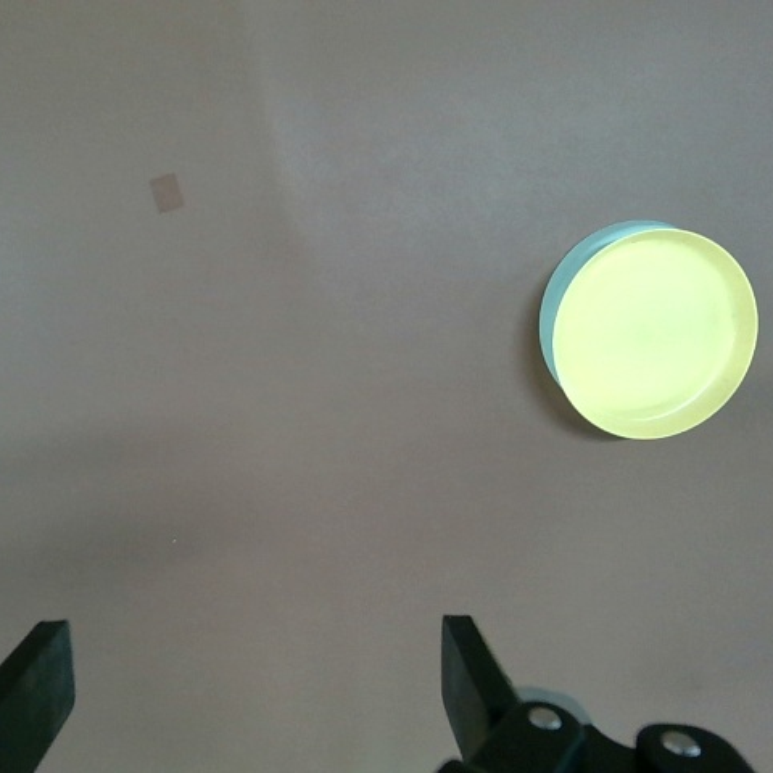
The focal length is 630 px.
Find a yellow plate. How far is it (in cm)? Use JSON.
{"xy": [654, 334], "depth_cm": 57.4}
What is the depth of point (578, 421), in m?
0.592
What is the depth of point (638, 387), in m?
0.582
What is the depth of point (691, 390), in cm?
58.3
